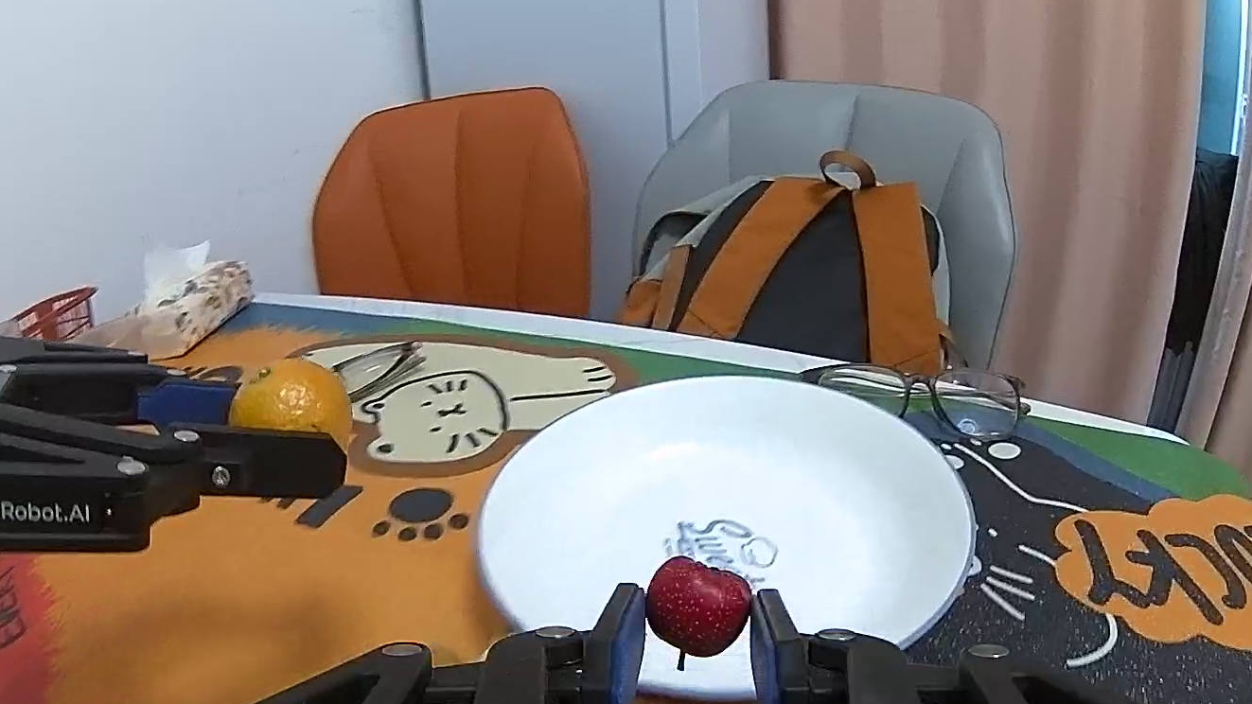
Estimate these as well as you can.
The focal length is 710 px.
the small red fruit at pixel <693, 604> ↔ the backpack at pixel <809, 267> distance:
62 cm
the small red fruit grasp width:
2 cm
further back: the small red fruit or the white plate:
The white plate
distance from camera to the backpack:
71 cm
